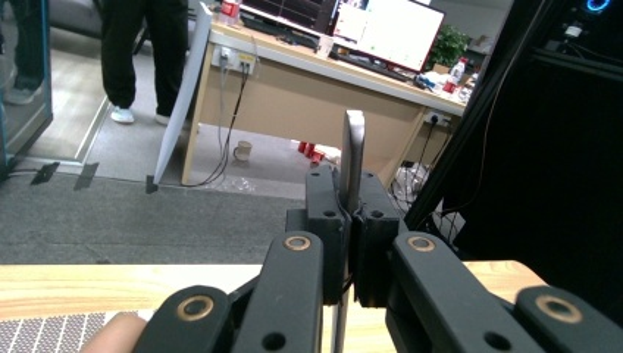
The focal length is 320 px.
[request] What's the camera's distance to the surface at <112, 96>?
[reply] Approximately 1.81 metres.
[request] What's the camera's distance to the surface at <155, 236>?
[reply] Approximately 1.19 metres.
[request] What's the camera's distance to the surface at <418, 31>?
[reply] Approximately 1.83 metres.
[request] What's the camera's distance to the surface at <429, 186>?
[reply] Approximately 1.52 metres.
